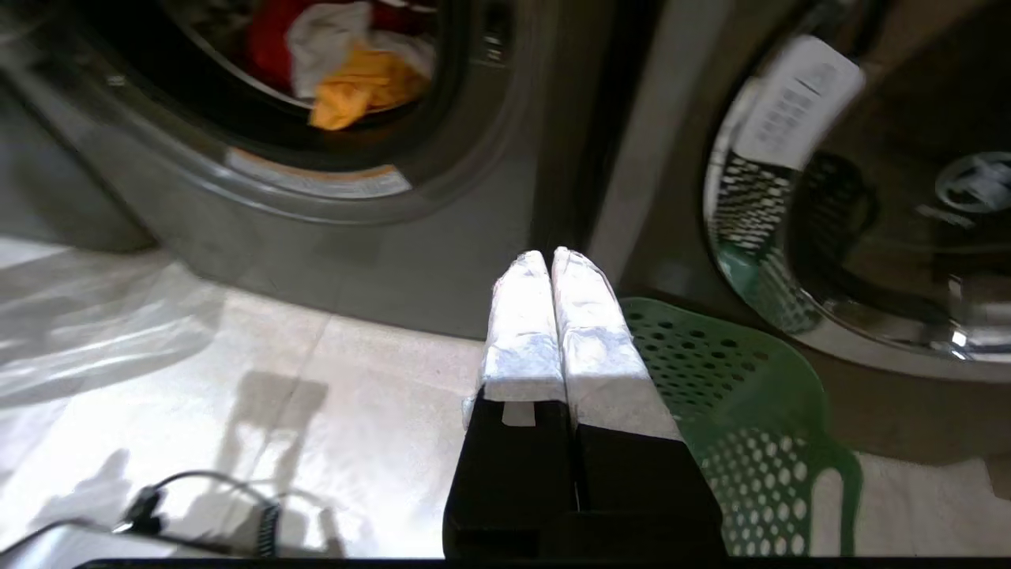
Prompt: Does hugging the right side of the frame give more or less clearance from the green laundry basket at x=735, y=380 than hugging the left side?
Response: less

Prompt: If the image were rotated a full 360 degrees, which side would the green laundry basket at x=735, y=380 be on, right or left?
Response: right

